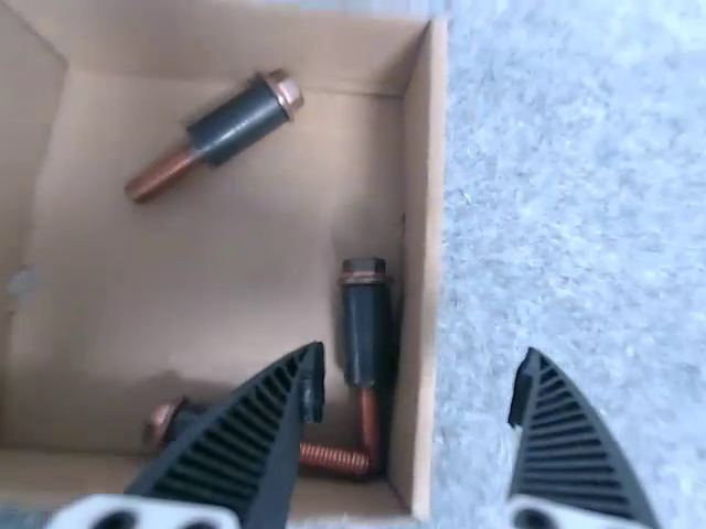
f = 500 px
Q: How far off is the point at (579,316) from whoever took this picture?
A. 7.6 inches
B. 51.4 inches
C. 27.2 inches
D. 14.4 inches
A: A
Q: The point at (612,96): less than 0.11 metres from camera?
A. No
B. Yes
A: A
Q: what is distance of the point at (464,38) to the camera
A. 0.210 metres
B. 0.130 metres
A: A
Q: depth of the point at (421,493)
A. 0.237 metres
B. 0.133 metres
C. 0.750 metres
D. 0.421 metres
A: B
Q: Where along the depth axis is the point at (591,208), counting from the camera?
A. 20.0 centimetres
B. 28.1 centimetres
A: A
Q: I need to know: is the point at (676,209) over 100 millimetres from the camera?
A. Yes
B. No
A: A
